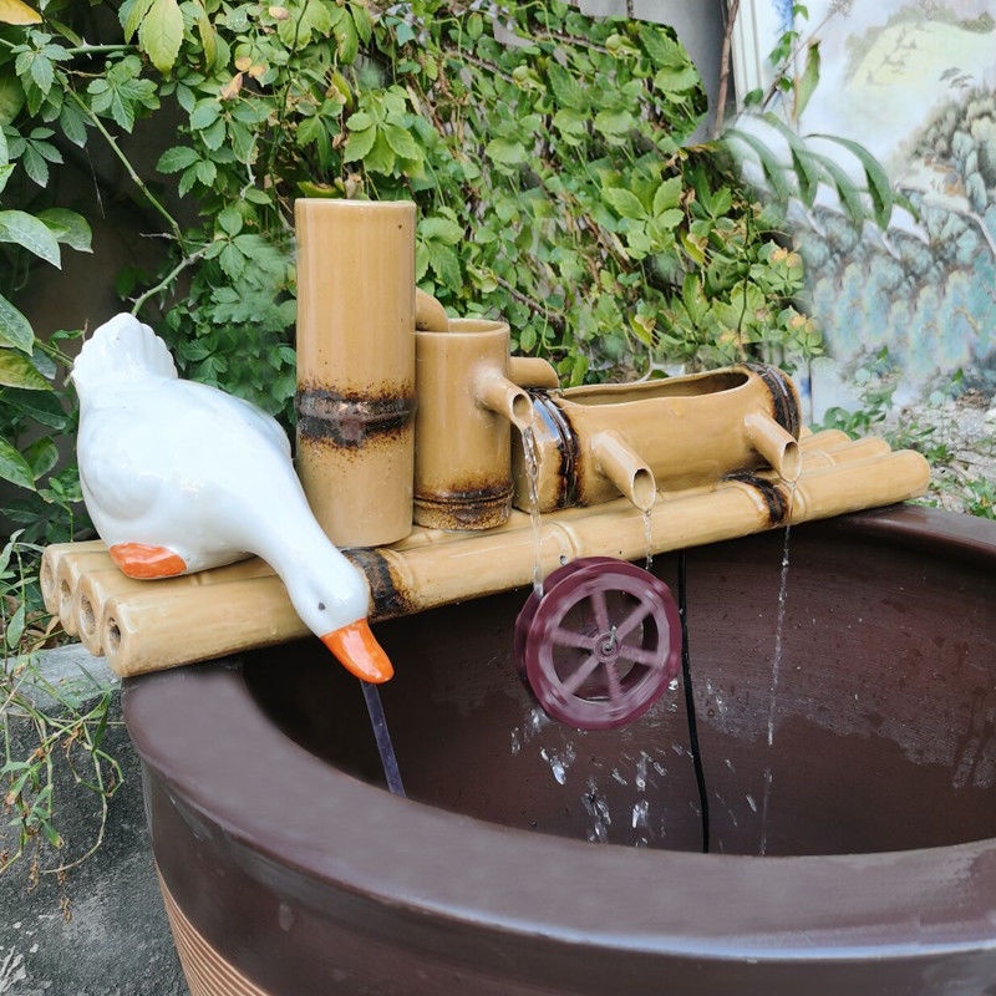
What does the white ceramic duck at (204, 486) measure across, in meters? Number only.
0.110
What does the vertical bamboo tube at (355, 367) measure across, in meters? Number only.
0.062
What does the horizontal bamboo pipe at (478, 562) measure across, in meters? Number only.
0.032
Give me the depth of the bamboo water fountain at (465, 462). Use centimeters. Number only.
92.8
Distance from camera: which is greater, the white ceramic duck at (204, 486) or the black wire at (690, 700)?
black wire
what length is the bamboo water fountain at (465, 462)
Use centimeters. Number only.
49.8
